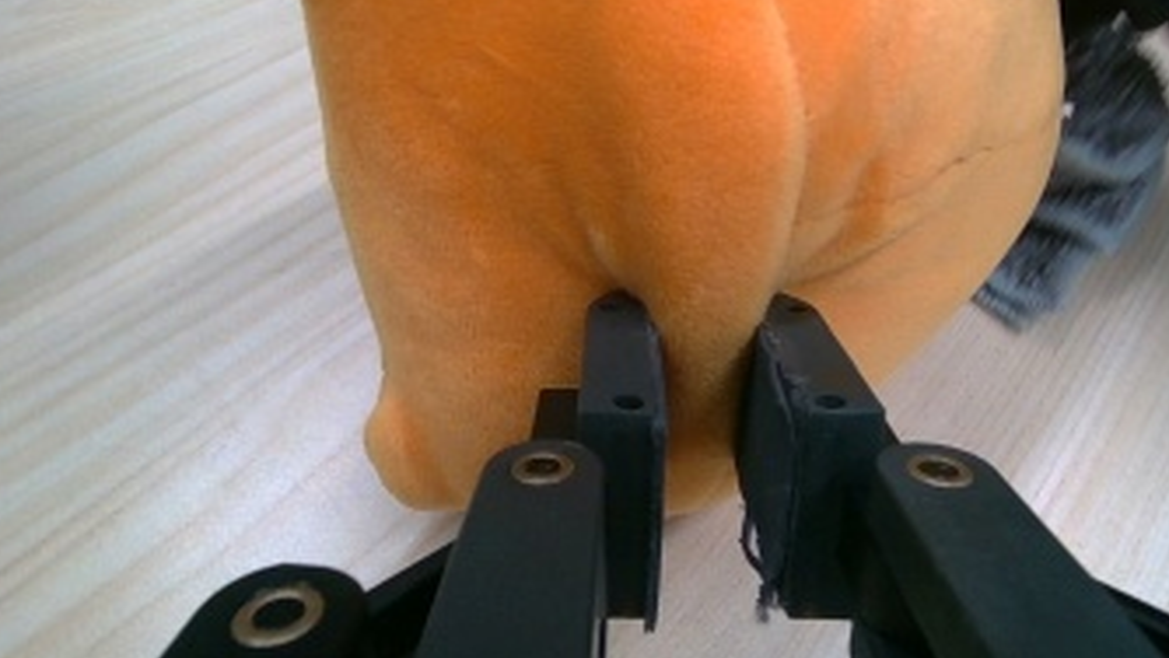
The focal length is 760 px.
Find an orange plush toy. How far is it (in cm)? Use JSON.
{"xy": [694, 99], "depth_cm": 8.0}
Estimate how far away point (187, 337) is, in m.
0.16
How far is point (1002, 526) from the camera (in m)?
0.06
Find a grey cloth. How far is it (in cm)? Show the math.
Location: (1121, 124)
Endpoints: (1038, 318), (1137, 52)
Size in the image = sqrt((1137 - 1038)^2 + (318 - 52)^2) = 284 px
Physical size: about 6.6 cm
Distance = focal length * physical size / size in the image = 760 * 6.6 / 284 = 17.7 cm
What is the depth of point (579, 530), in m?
0.06
